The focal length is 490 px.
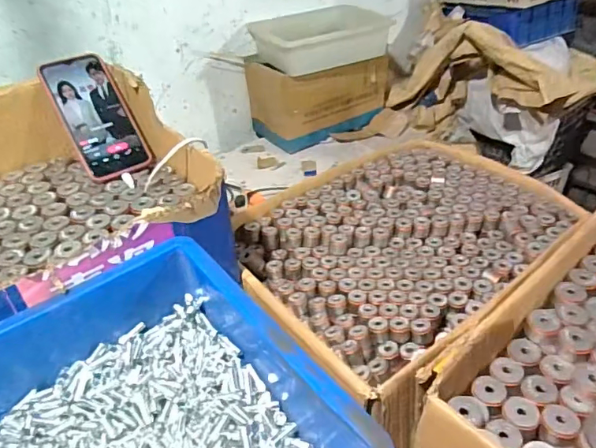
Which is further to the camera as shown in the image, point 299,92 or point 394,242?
point 299,92

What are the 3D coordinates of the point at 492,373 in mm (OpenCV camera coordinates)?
(216, 166, 542)

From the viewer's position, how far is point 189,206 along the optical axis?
488 mm

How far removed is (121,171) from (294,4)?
0.952 m

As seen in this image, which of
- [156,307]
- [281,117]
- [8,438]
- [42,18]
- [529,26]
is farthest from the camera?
[529,26]

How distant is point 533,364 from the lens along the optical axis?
53.9 cm

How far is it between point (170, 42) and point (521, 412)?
3.531 ft

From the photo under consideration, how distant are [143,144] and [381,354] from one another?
391 mm

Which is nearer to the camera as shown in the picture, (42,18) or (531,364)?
(531,364)

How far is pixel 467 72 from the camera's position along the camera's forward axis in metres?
1.647

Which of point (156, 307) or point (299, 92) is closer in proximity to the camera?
point (156, 307)

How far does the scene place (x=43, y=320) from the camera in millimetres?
415

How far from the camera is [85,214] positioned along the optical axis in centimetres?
54.1

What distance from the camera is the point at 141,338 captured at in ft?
1.573

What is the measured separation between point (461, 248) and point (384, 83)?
86.7 cm

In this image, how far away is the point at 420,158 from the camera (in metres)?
0.829

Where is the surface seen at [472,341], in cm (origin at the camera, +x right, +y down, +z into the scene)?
(17.2, 11.6, 48.0)

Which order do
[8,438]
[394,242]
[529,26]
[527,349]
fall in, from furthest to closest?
[529,26] → [394,242] → [527,349] → [8,438]

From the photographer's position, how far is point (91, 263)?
436mm

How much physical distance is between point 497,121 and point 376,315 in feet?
4.019

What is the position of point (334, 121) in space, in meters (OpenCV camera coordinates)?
(0.103, -0.289, 1.369)

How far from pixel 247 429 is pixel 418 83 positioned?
1283 millimetres

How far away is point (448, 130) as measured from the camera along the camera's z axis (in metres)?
1.597
